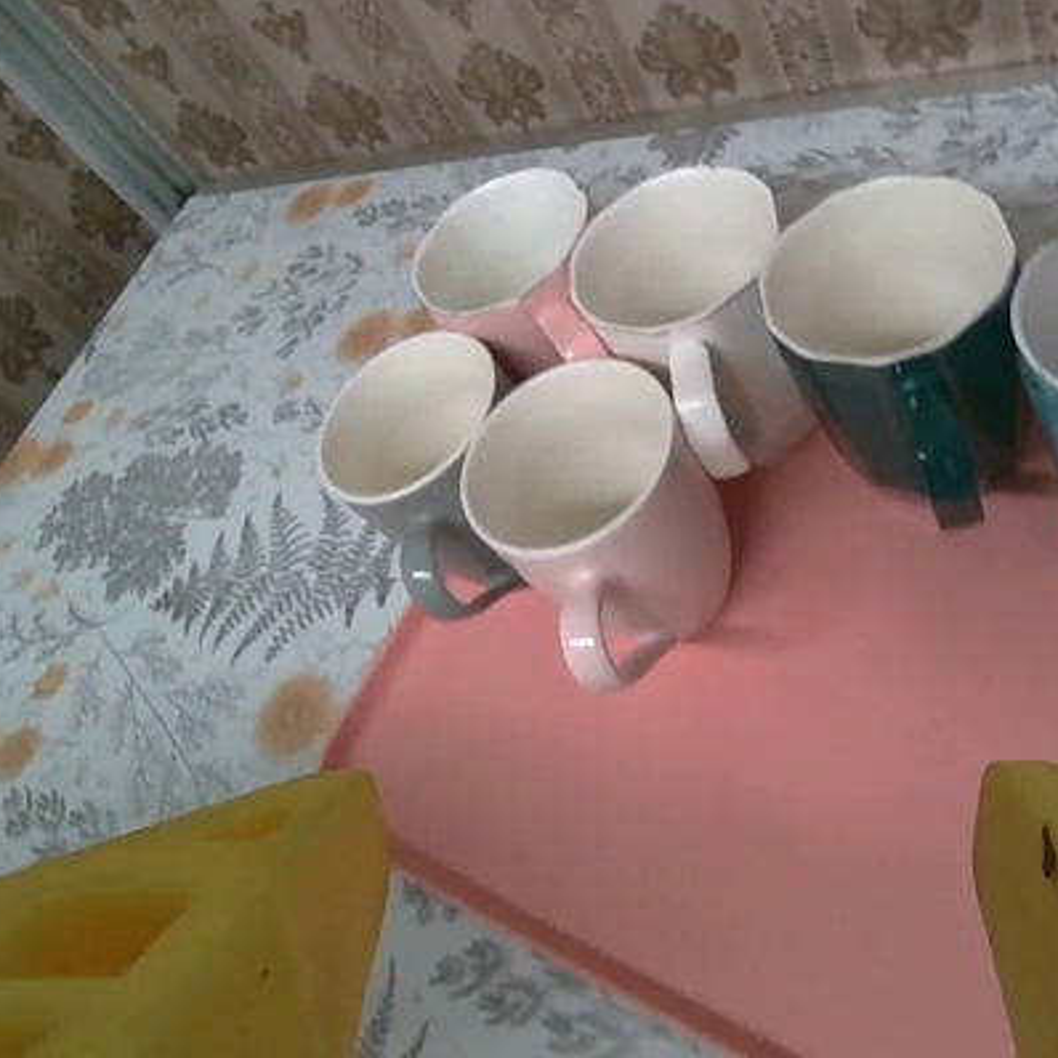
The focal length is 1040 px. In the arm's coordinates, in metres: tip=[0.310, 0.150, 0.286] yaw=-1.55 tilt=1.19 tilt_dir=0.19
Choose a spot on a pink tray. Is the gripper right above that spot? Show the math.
Pink tray: at (732, 838)
Spot straight below the gripper: below the picture
Gap right in the picture: about -0.085 m
Gap up in the picture: about 0.093 m
Picture right, in the arm's axes = (cos(yaw), sin(yaw)) = (cos(-1.55), sin(-1.55)) = (0.021, -1.000)
Picture up, in the arm's axes = (-sin(yaw), cos(yaw)) = (1.000, 0.021)
Move = gap right * picture right + gap up * picture up = -0.085 * (0.021, -1.000) + 0.093 * (1.000, 0.021) = (0.091, 0.087) m
New position = tip + move = (0.310, 0.150) + (0.091, 0.087) = (0.401, 0.237) m
Length of the move = sqrt(0.091^2 + 0.087^2) = 0.126 m
Lined up (within 0.02 m)? 0.126 >= 0.02, so no
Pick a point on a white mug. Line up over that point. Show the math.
White mug: at (668, 261)
Spot straight below the gripper: below the picture
Gap right in the picture: about -0.065 m
Gap up in the picture: about 0.283 m
Picture right, in the arm's axes = (cos(yaw), sin(yaw)) = (cos(-1.55), sin(-1.55)) = (0.021, -1.000)
Picture up, in the arm's axes = (-sin(yaw), cos(yaw)) = (1.000, 0.021)
Move = gap right * picture right + gap up * picture up = -0.065 * (0.021, -1.000) + 0.283 * (1.000, 0.021) = (0.282, 0.071) m
New position = tip + move = (0.310, 0.150) + (0.282, 0.071) = (0.592, 0.221) m
Length of the move = sqrt(0.282^2 + 0.071^2) = 0.291 m
Lined up before the move (within 0.02 m)? 0.291 >= 0.02, so no
